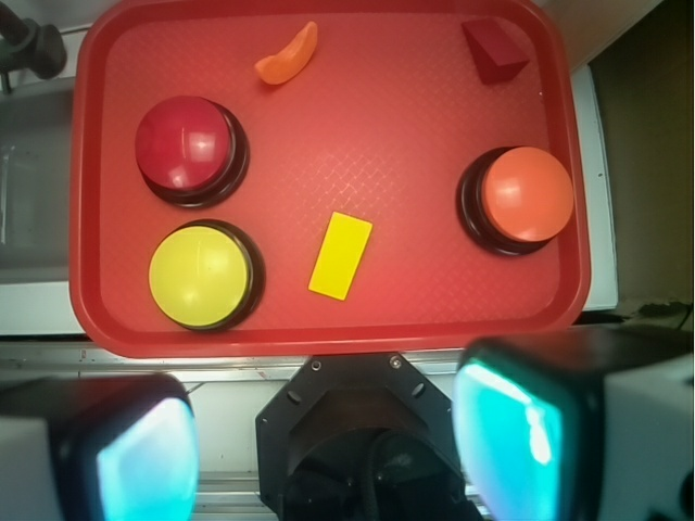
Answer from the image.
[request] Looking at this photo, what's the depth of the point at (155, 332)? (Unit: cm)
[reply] 28.1
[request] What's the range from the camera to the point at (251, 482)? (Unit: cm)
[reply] 28.3
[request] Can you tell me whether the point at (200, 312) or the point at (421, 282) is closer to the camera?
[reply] point at (200, 312)
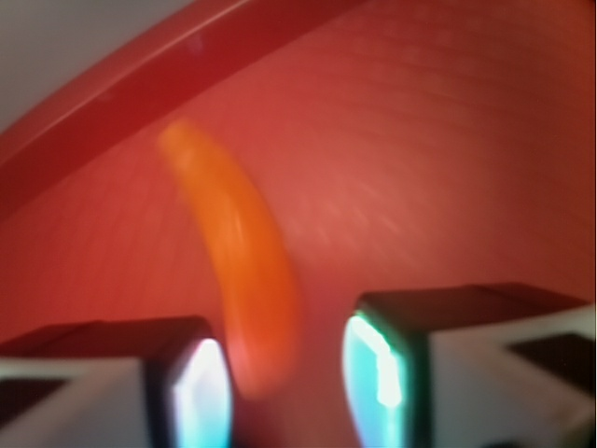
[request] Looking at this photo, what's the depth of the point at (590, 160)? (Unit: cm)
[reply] 8.4
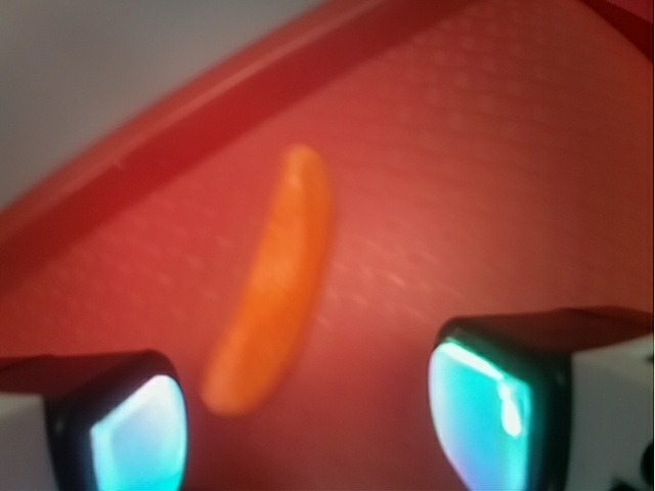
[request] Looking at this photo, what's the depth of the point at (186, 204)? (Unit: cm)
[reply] 11.0
